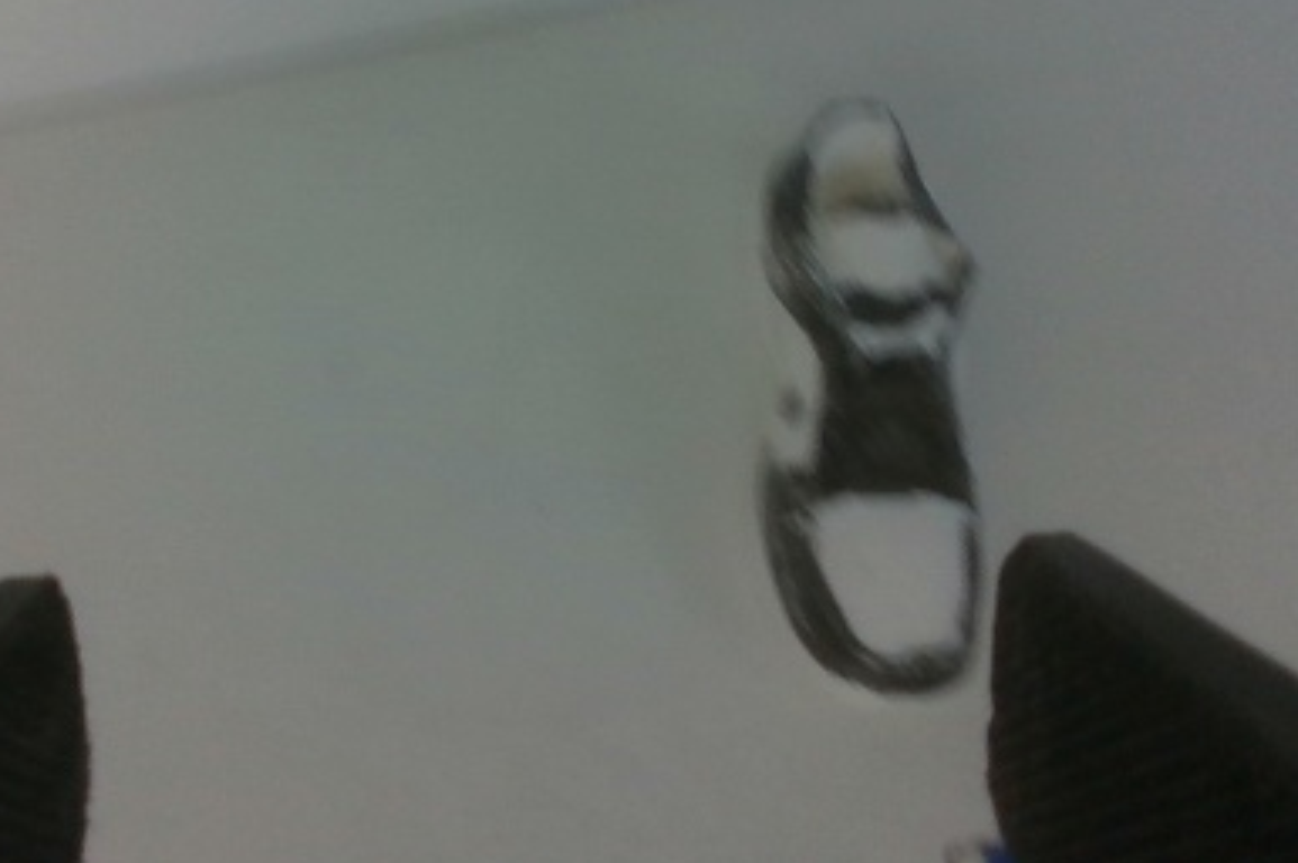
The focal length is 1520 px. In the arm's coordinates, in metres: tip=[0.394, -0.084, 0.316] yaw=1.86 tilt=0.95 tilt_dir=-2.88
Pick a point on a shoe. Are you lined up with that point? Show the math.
Shoe: at (868, 392)
Spot straight below the gripper: below the image
Offset right in the image ≈ 0.093 m
Offset up in the image ≈ 0.142 m
Image right, in the arm's axes = (cos(yaw), sin(yaw)) = (cos(1.86), sin(1.86)) = (-0.285, 0.958)
Image up, in the arm's axes = (-sin(yaw), cos(yaw)) = (-0.958, -0.285)
Move = offset right × image right + offset up × image up = 0.093 × (-0.285, 0.958) + 0.142 × (-0.958, -0.285) = (-0.163, 0.049) m
Goal = tip + move = (0.394, -0.084) + (-0.163, 0.049) = (0.231, -0.035) m
Distance to move = √((-0.163)² + 0.049²) = 0.170 m
Lined up (within 0.02 m)? 0.170 ≥ 0.02, so no
